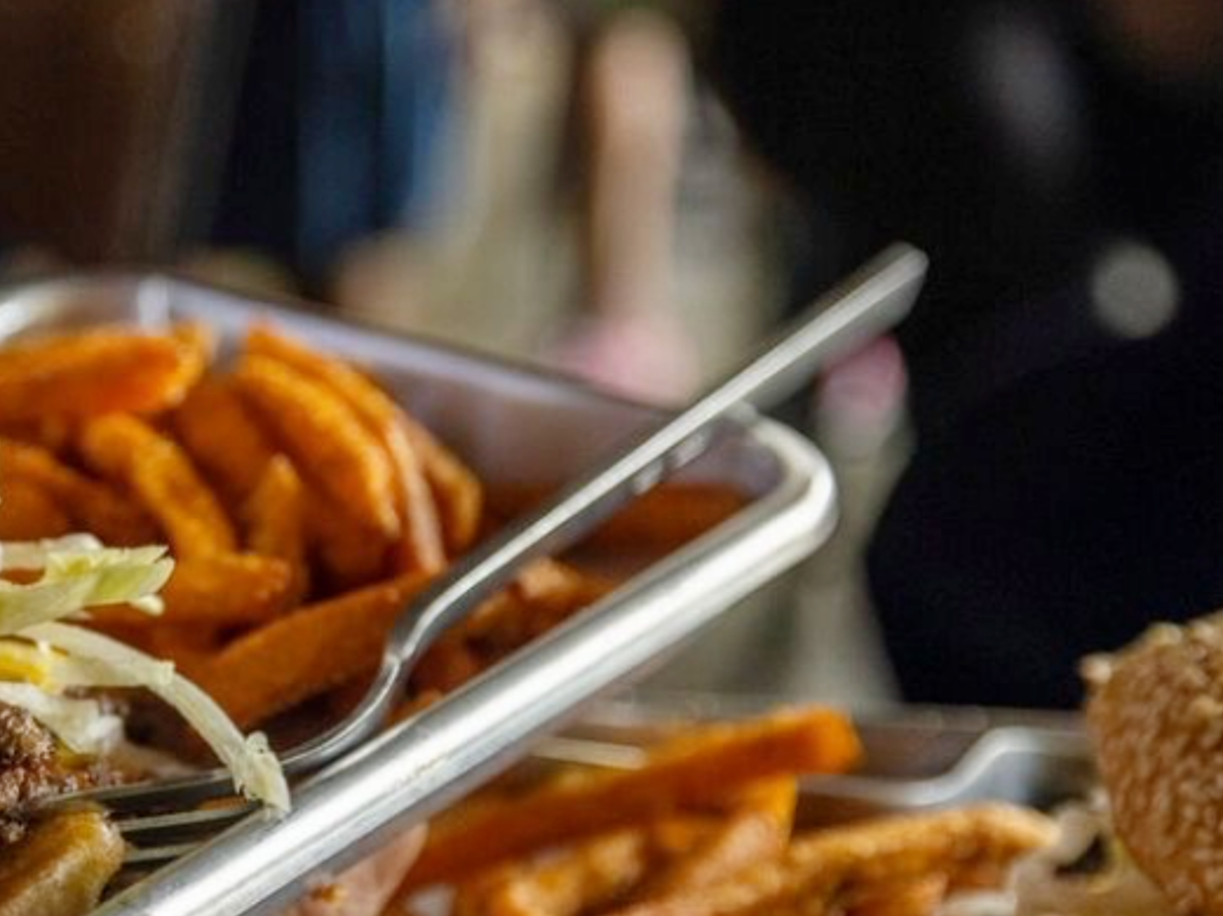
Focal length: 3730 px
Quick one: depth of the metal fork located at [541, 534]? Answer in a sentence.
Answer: The metal fork located at [541, 534] has a depth from the camera of 52.0 centimetres.
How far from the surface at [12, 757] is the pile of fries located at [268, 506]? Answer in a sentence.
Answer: The surface at [12, 757] lies at a distance from the pile of fries located at [268, 506] of about 8.3 centimetres.
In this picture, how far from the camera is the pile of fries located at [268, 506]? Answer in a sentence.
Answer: From the viewpoint of this photo, the pile of fries located at [268, 506] is 54.8 centimetres away.
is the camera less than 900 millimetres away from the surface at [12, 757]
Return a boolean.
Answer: True
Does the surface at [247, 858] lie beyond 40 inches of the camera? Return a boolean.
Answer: False
